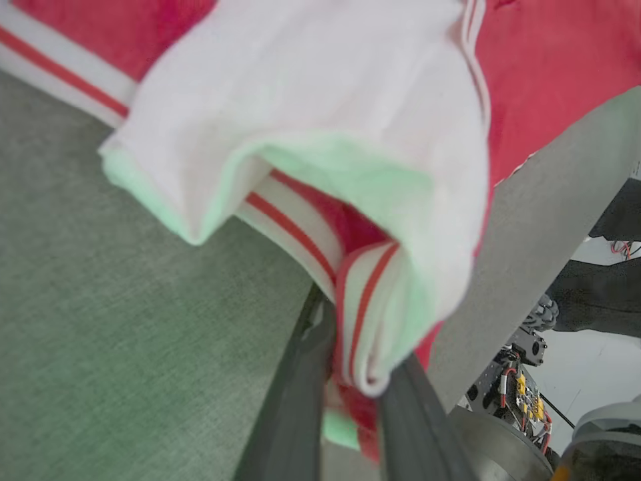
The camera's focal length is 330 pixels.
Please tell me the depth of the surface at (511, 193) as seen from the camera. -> about 223 millimeters
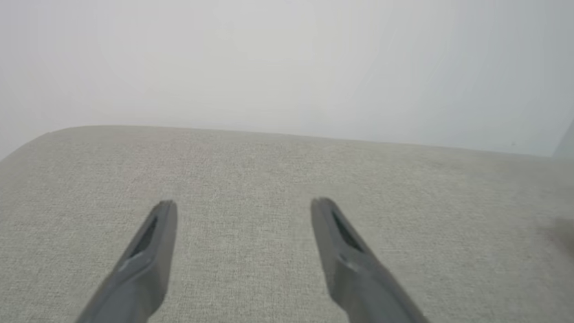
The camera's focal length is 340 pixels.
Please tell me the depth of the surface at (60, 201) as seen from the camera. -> about 321 millimeters
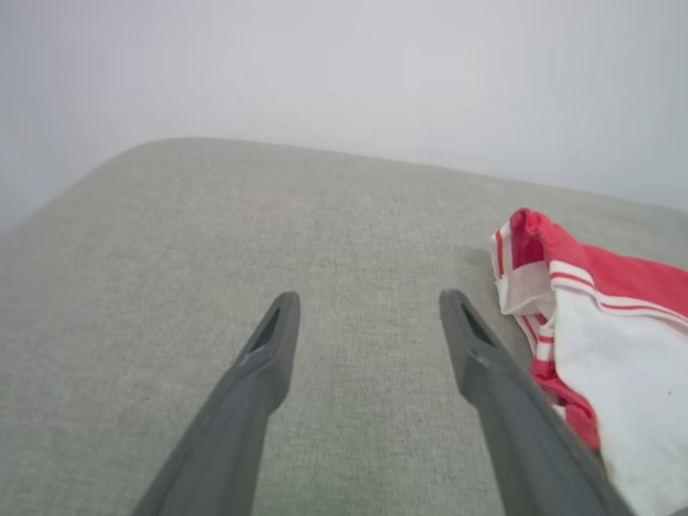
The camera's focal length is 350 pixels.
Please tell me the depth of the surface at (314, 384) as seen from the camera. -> about 194 millimeters
